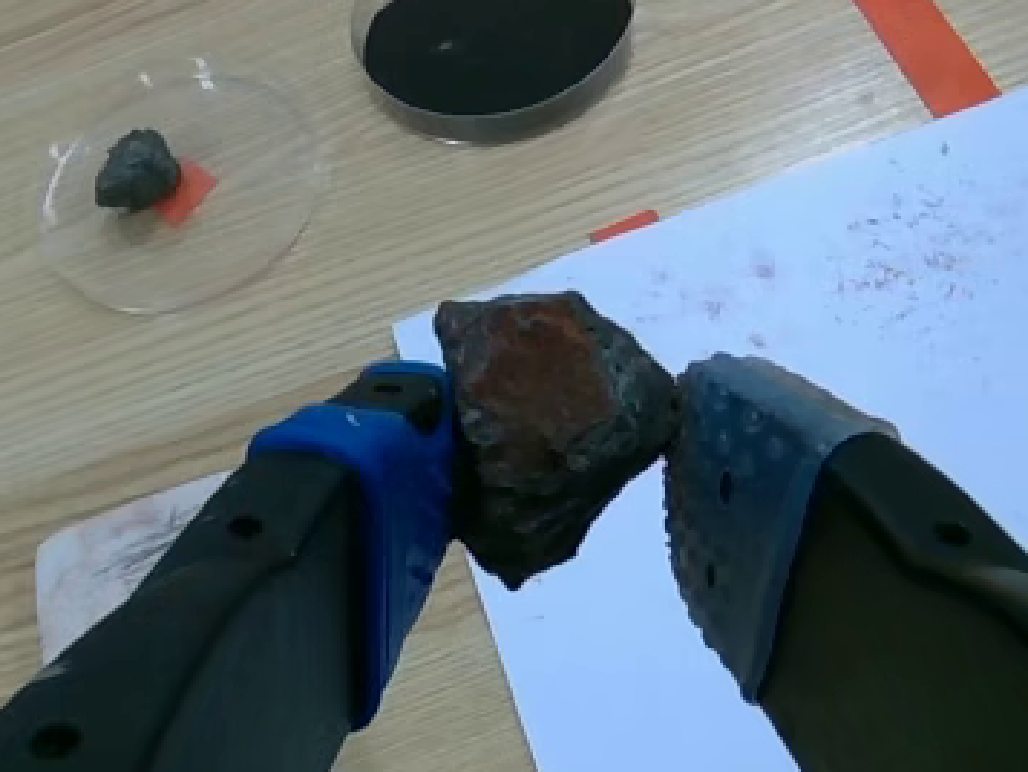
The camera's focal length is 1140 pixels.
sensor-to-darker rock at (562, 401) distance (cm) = 13
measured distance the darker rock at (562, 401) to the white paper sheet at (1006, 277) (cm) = 21
